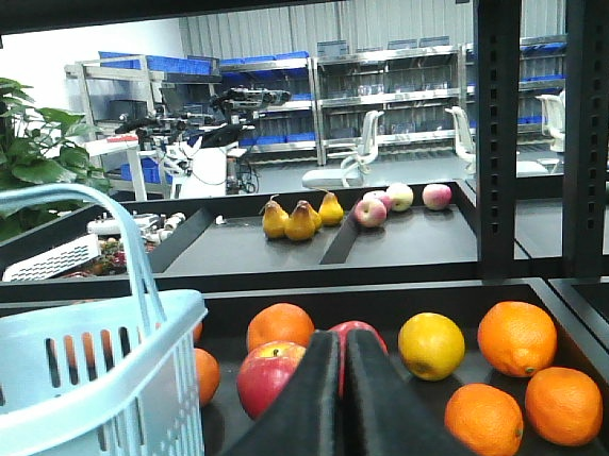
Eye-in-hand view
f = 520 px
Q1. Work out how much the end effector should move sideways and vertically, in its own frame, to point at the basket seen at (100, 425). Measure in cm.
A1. Shift 13.2 cm to the left and 13.2 cm down.

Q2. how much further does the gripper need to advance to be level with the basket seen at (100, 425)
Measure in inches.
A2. Something like 5.4 in.

